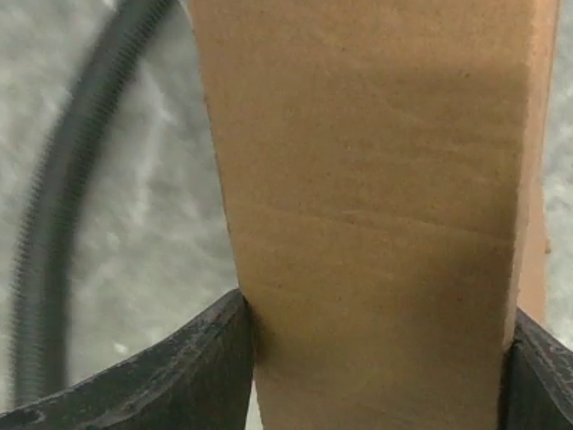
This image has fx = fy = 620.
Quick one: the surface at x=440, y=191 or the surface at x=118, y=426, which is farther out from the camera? the surface at x=440, y=191
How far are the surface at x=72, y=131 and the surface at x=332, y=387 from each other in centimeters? ~25.8 centimetres
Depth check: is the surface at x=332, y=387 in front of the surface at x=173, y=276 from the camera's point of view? yes
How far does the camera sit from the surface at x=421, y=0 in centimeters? ~8.8 centimetres
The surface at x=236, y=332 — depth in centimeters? ~12.5 centimetres
